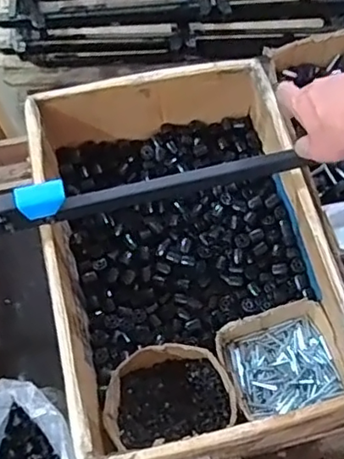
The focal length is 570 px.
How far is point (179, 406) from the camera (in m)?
0.733
